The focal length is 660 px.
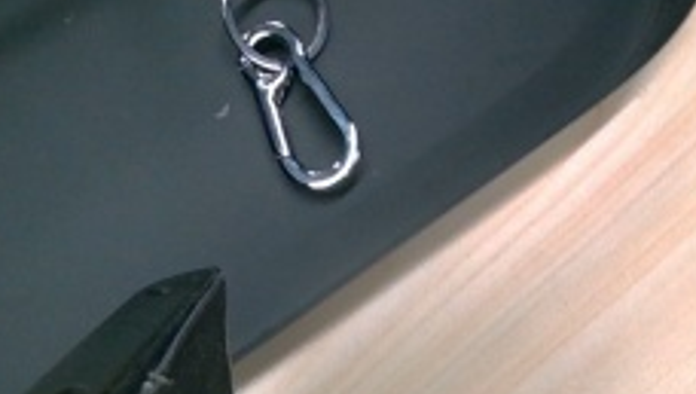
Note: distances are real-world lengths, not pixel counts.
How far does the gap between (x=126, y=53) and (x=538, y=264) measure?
0.129m

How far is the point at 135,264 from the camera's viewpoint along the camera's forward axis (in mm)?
180

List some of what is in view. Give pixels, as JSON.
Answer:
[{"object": "key ring", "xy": [297, 126]}]

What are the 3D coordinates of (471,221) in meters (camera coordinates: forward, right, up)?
(0.188, 0.036, -0.007)

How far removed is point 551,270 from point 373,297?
52 mm

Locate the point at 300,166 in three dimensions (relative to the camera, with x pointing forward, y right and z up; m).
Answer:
(0.186, -0.013, 0.008)

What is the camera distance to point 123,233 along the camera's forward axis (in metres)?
0.182

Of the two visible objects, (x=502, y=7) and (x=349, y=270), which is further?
(x=502, y=7)

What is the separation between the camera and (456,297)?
0.601 ft

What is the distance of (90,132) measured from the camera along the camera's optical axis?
187 millimetres

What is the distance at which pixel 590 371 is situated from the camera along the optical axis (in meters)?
0.181

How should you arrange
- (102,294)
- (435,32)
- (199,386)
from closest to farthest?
(199,386) < (102,294) < (435,32)

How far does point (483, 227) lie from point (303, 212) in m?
0.051

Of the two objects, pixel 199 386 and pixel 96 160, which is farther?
pixel 96 160

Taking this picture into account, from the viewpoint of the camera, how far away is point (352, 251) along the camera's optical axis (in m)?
0.184

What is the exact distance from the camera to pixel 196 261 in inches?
7.14

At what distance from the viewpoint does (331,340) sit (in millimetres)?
179

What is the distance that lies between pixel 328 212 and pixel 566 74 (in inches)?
3.26
